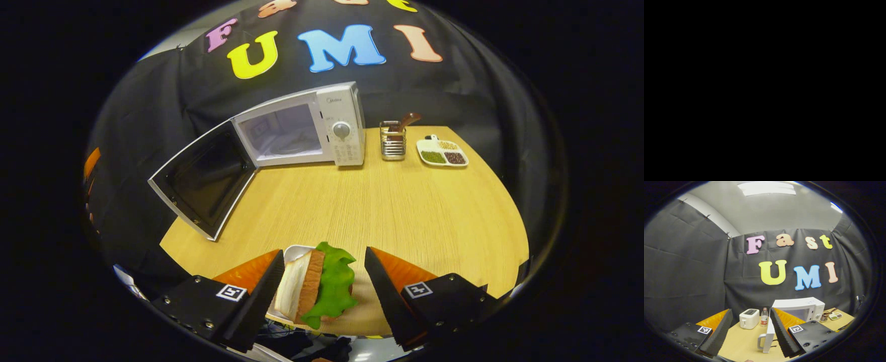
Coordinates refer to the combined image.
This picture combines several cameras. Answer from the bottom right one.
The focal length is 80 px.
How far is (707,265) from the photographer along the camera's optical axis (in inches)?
29.71

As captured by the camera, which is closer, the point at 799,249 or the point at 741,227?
the point at 799,249

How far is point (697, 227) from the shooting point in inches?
22.46

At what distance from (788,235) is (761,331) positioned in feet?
4.59

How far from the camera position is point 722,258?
1057 mm

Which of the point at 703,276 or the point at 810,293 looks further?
the point at 810,293

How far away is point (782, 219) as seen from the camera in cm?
203.3

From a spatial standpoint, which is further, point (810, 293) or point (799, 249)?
point (799, 249)

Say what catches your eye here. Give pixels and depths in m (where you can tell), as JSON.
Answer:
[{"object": "toaster", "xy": [749, 318], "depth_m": 0.542}, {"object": "water bottle", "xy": [764, 317]}]

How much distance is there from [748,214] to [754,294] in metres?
2.53

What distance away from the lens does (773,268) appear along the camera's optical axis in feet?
3.32

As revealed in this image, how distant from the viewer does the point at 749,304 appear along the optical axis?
93.7cm

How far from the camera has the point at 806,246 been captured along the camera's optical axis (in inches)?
40.09

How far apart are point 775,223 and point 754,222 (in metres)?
0.69

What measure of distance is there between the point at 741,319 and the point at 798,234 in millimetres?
1432

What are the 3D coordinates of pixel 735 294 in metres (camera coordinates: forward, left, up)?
(0.983, 0.380, -0.348)

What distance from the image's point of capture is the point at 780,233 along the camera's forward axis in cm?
115.5

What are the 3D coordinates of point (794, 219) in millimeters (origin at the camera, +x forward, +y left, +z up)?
(1943, -1045, 1860)
